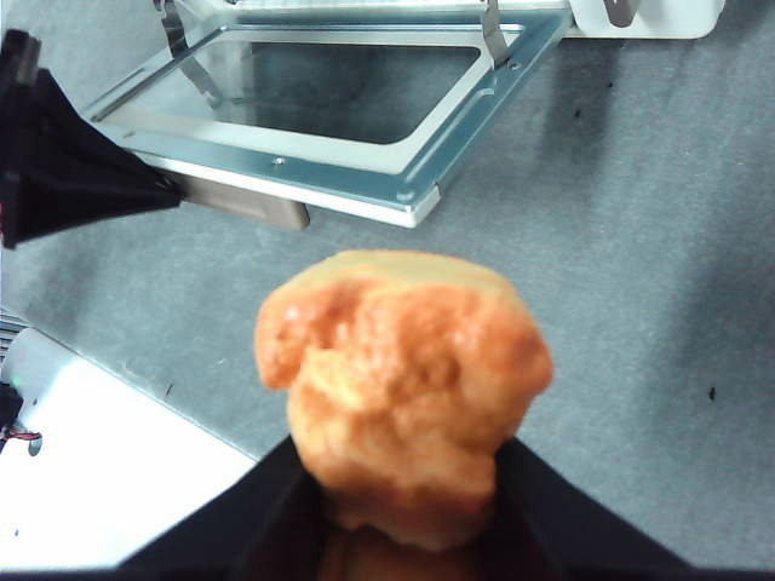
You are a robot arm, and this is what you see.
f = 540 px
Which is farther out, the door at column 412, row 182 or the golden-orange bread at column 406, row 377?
As for the door at column 412, row 182 and the golden-orange bread at column 406, row 377, the farther away is the door.
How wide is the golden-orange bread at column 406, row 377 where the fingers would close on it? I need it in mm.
The physical width of the golden-orange bread at column 406, row 377 comes out to 42 mm.
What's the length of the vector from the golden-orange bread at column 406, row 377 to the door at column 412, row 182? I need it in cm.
The segment joining the golden-orange bread at column 406, row 377 and the door at column 412, row 182 has a length of 14.4 cm.
